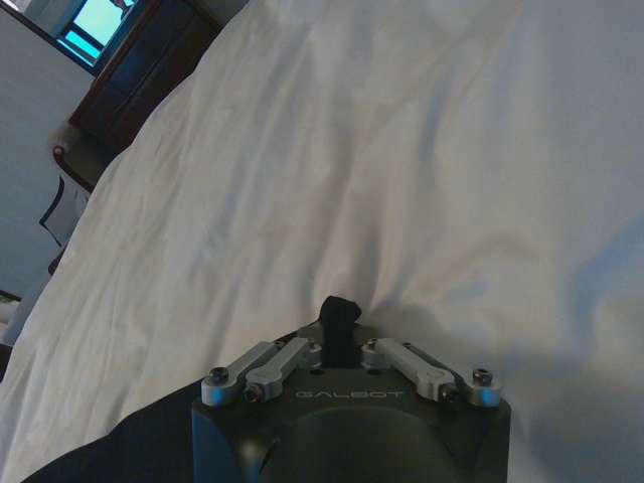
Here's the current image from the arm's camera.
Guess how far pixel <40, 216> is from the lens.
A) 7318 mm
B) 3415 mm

B) 3415 mm

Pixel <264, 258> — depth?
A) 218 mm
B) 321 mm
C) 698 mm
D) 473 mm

B) 321 mm

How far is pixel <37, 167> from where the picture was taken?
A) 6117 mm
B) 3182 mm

B) 3182 mm

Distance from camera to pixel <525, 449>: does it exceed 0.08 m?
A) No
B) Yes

B) Yes

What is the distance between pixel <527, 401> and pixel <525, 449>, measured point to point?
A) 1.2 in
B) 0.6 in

B) 0.6 in

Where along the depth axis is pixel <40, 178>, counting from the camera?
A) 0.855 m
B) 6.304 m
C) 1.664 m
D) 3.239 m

D) 3.239 m

